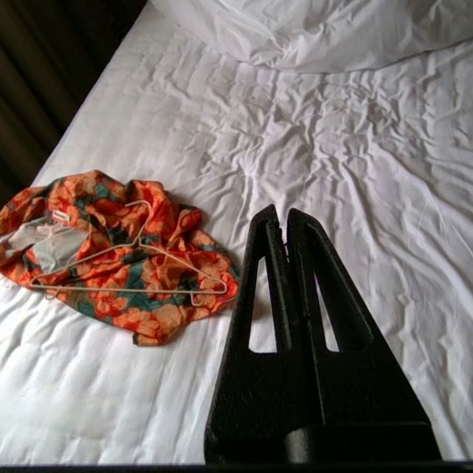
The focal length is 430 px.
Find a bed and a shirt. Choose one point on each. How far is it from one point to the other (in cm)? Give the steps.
Bed: pixel (421, 198), depth ≈ 82.2 cm
Shirt: pixel (107, 257), depth ≈ 87.5 cm
Difference across the image ≈ 63.8 cm
Depth difference = 87.5 - 82.2 = 5.3 cm
Distance = √(difference across the image² + depth difference²) = √(63.8² + 5.3²) = 64.0 cm
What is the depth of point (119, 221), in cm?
91.1
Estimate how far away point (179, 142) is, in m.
1.057
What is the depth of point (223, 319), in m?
0.751
